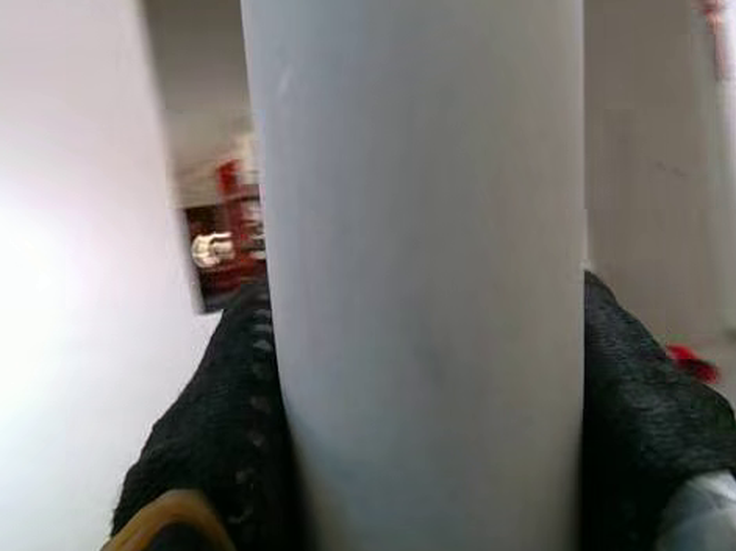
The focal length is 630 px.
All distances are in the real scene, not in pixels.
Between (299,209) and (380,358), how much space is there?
0.016m

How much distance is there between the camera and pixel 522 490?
6.1 centimetres

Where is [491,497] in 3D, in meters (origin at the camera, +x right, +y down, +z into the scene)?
(0.012, 0.021, 0.060)

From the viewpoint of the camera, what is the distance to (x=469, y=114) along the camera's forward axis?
54 mm

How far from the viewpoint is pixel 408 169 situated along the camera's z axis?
0.054m

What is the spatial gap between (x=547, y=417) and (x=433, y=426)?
1.2cm

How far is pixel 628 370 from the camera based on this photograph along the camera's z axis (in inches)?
2.50

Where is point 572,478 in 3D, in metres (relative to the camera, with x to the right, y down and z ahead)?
(0.021, 0.021, 0.064)

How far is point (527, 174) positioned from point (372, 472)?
3.1cm

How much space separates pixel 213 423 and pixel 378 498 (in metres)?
0.017

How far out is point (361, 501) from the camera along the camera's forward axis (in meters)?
0.061

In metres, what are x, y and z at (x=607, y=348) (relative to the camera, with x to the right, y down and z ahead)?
(0.025, 0.008, 0.067)

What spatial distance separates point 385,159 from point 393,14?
12mm

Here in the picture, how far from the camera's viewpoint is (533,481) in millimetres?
61

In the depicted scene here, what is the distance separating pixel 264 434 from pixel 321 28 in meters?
0.038

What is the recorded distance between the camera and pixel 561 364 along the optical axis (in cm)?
6.1

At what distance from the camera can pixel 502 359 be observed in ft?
0.187

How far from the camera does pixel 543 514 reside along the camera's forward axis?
6.3cm
